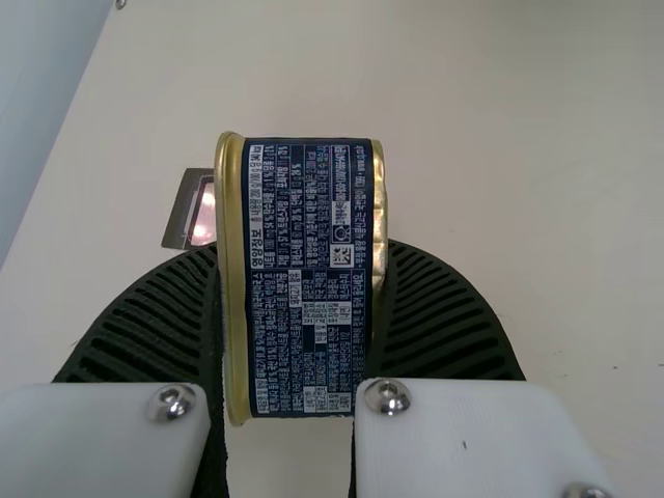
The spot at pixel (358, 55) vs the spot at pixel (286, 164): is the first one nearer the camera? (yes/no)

No

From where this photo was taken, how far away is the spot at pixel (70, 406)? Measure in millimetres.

About 66mm

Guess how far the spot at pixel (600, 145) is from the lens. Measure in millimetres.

About 203mm

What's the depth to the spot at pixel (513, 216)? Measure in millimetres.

About 209mm

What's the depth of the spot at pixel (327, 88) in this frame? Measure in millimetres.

About 280mm

